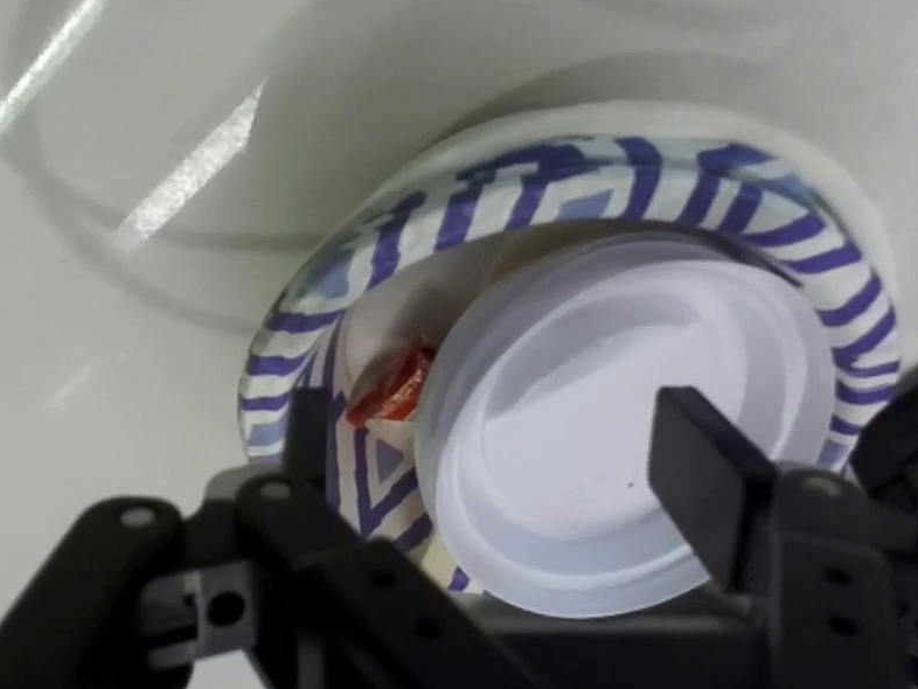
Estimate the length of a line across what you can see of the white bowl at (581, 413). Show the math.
Actual span: about 9.6 cm
Edges: (422, 481), (832, 372)
Apparent span = sqrt((832 - 422)^2 + (481 - 372)^2) = 424 px
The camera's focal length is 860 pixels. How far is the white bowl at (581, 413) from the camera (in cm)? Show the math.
Distance = focal length * actual span / apparent span = 860 * 9.6 / 424 = 19.5 cm
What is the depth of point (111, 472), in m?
0.30
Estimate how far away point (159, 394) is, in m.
0.28
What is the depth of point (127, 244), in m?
0.24
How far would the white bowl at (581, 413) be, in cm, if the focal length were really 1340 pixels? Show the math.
Distance = focal length * actual span / apparent span = 1340 * 9.6 / 424 = 30.3 cm
